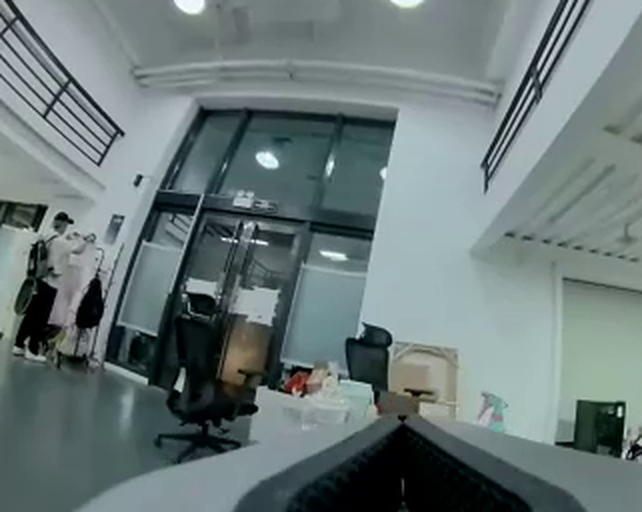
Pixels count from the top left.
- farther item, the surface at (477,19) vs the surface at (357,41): the surface at (357,41)
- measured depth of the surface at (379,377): 212 cm
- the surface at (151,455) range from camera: 188 cm
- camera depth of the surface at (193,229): 425 cm
